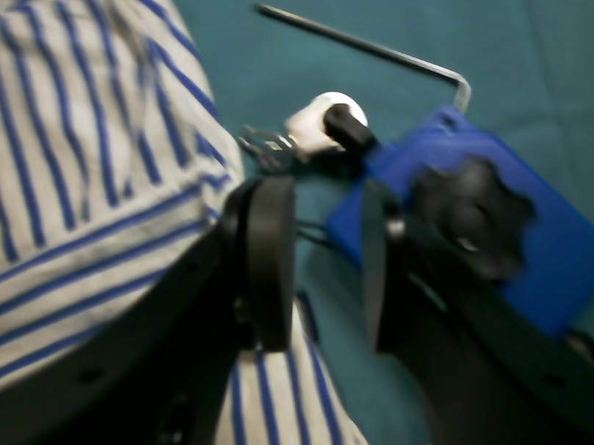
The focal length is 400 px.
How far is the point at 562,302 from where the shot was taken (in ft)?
0.625

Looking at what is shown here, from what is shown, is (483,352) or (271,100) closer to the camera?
(483,352)

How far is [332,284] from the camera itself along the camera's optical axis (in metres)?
0.239

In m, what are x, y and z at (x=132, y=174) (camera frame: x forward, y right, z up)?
(0.240, -0.094, 0.028)

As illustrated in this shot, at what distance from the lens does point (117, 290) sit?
23.2cm

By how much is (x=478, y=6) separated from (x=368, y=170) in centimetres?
13.5

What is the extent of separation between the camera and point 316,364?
8.78 inches

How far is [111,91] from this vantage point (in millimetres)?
256

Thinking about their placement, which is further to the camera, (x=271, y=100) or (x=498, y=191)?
(x=271, y=100)

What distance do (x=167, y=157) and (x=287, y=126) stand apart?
71 millimetres

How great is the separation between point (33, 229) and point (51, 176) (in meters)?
0.033

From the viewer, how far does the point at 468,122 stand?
214 millimetres

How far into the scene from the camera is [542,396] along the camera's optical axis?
49 millimetres

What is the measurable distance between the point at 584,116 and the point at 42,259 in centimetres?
32.7

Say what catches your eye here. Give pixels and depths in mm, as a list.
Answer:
- blue block (570,251): 193 mm
- Allen key (366,48): 248 mm

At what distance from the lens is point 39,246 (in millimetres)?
243

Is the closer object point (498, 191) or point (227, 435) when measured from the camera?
point (498, 191)

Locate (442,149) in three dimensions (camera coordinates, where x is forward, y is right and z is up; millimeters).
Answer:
(203, 75, 37)
